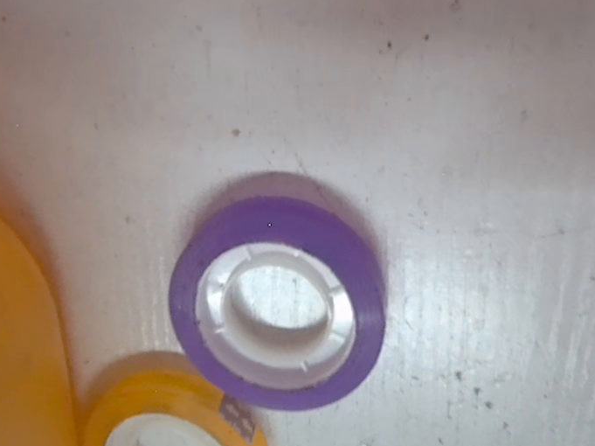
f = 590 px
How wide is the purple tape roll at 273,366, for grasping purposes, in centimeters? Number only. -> 5
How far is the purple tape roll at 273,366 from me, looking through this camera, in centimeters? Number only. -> 15
